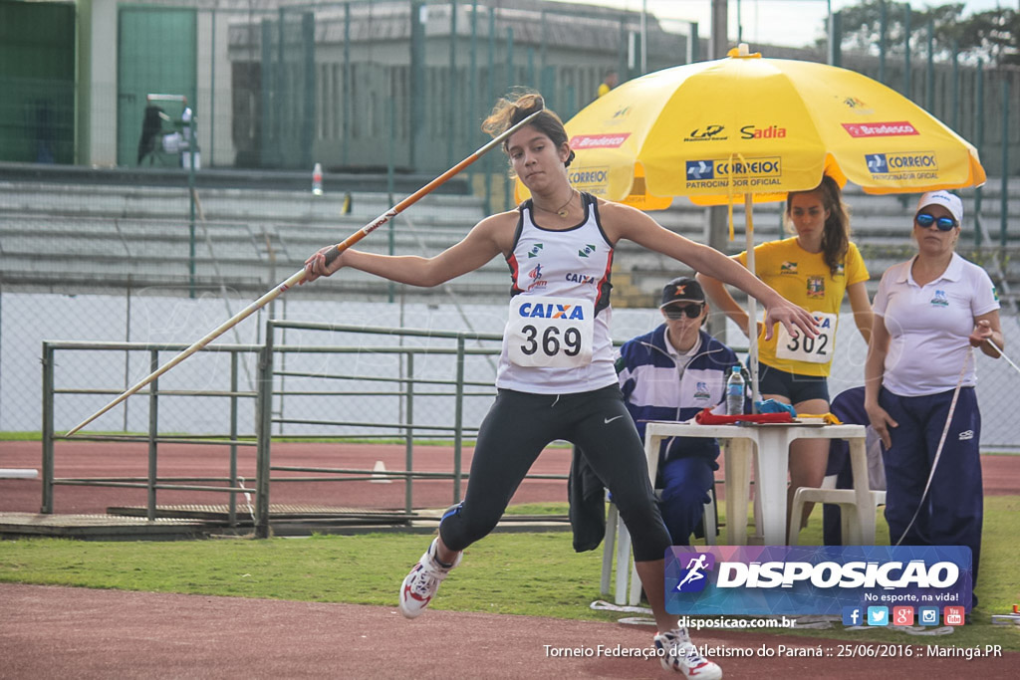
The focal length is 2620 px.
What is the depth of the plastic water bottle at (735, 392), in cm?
1244.5
